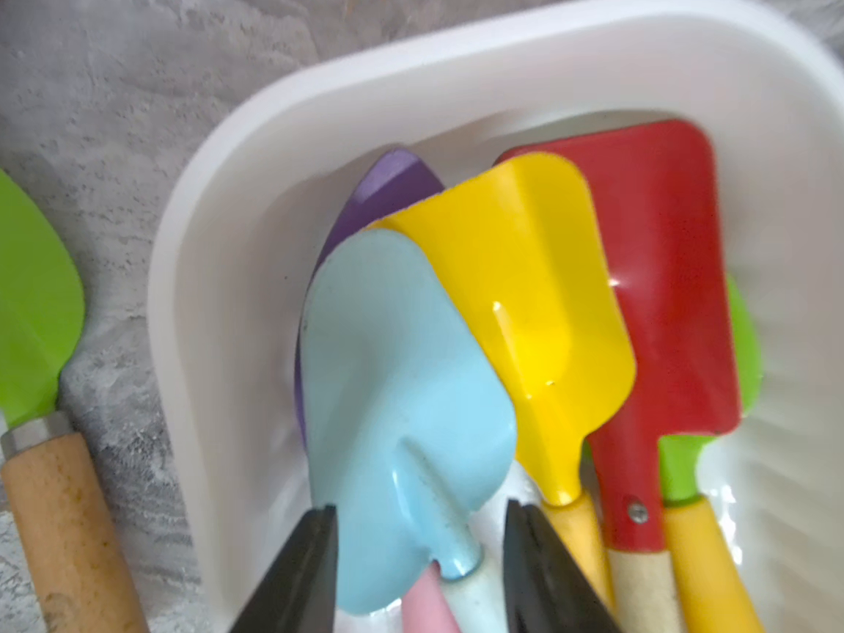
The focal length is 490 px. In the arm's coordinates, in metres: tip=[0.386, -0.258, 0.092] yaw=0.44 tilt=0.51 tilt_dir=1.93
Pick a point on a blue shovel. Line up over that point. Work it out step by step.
Blue shovel: at (400, 390)
Where the gripper would land: (414, 459)
Offset right in the picture ≈ -0.004 m
Offset up in the picture ≈ 0.016 m
Picture right, in the arm's axes = (cos(yaw), sin(yaw)) = (cos(0.44), sin(0.44)) = (0.905, 0.426)
Picture up, in the arm's axes = (-sin(yaw), cos(yaw)) = (-0.426, 0.905)
Move = offset right * picture right + offset up * picture up = -0.004 * (0.905, 0.426) + 0.016 * (-0.426, 0.905) = (-0.010, 0.013) m
Goal = tip + move = (0.386, -0.258) + (-0.010, 0.013) = (0.376, -0.245) m
Length of the move = sqrt((-0.010)^2 + 0.013^2) = 0.016 m
Lined up already (within 0.02 m)? 0.016 < 0.02, so yes
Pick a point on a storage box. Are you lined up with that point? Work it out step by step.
Storage box: at (567, 17)
Where the gripper would land: (414, 459)
Offset right in the picture ≈ 0.031 m
Offset up in the picture ≈ 0.094 m
Picture right, in the arm's axes = (cos(yaw), sin(yaw)) = (cos(0.44), sin(0.44)) = (0.905, 0.426)
Picture up, in the arm's axes = (-sin(yaw), cos(yaw)) = (-0.426, 0.905)
Move = offset right * picture right + offset up * picture up = 0.031 * (0.905, 0.426) + 0.094 * (-0.426, 0.905) = (-0.012, 0.098) m
Goal = tip + move = (0.386, -0.258) + (-0.012, 0.098) = (0.374, -0.160) m
Length of the move = sqrt((-0.012)^2 + 0.098^2) = 0.099 m
Lined up (within 0.02 m)? 0.099 >= 0.02, so no
